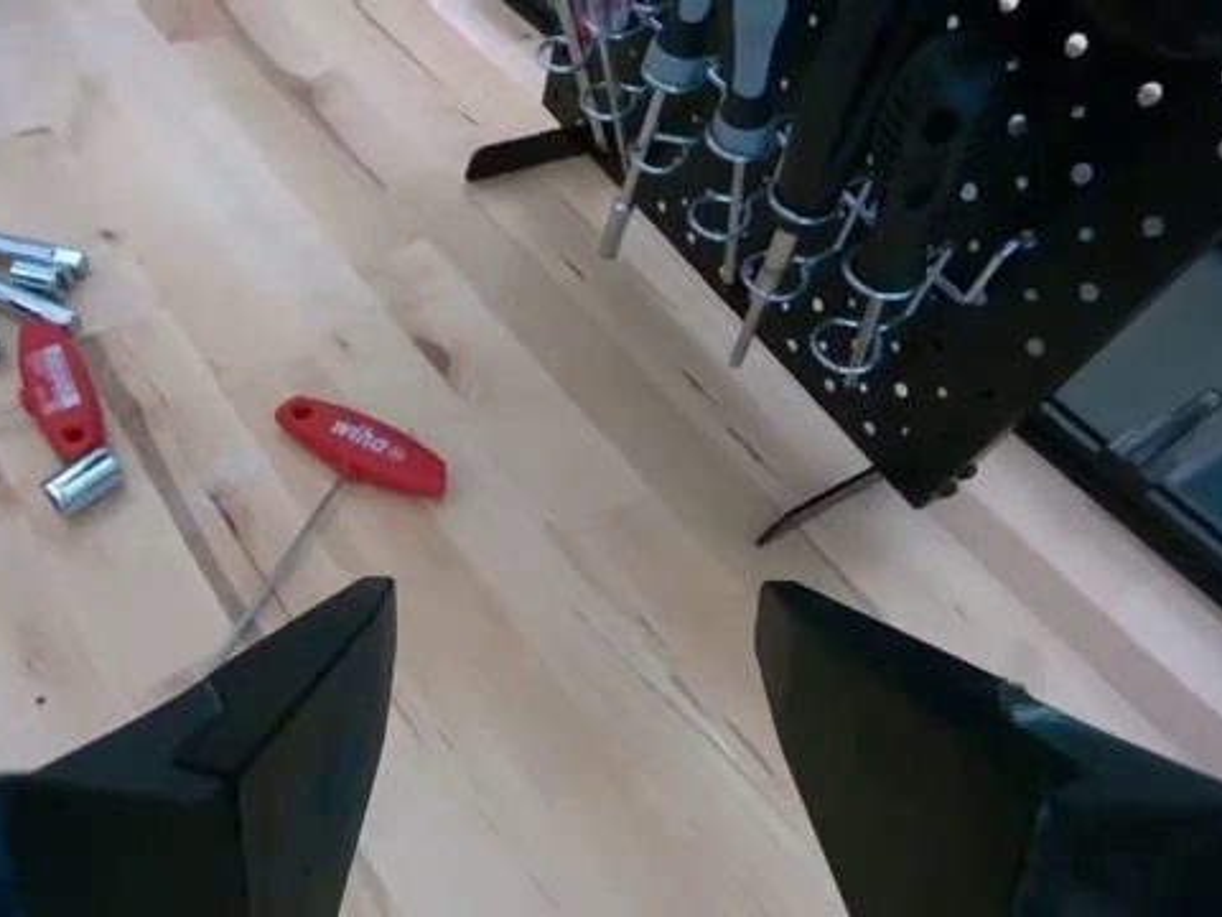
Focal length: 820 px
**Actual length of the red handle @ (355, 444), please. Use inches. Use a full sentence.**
The real-world length of the red handle @ (355, 444) comes to approximately 3.0 inches.

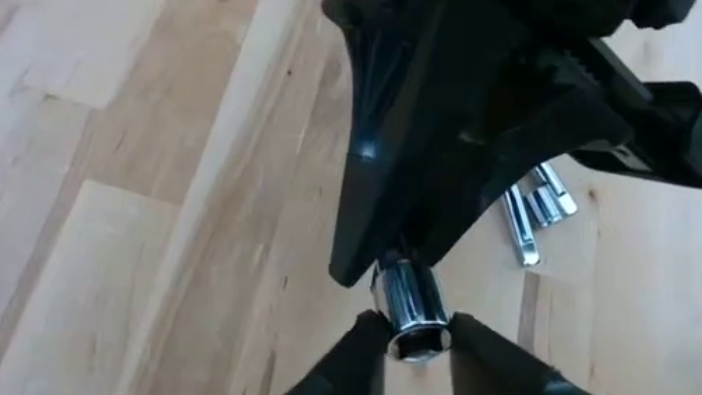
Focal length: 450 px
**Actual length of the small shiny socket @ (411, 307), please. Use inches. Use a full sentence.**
The real-world length of the small shiny socket @ (411, 307) comes to approximately 1.0 inches.

